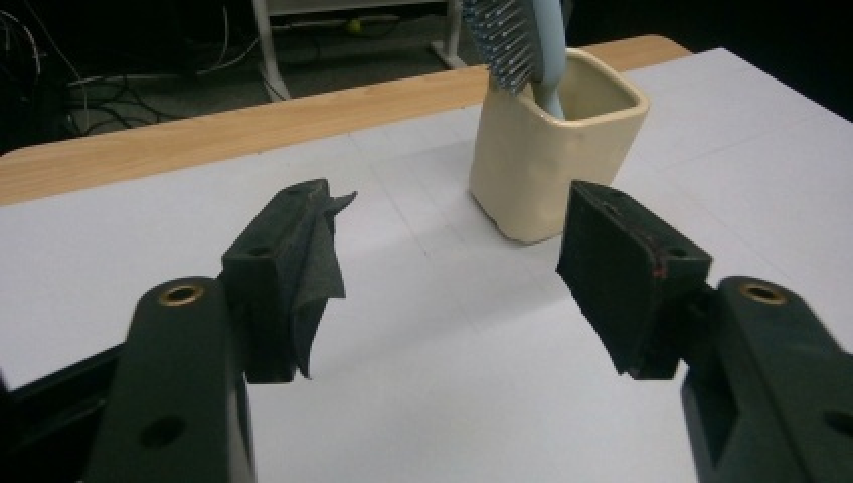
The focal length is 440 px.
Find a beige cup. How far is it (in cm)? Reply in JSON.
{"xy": [538, 151], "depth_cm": 25.7}
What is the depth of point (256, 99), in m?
1.555
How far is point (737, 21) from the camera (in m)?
0.768
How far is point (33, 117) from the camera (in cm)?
126.1
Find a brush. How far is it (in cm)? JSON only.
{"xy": [514, 25], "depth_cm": 23.0}
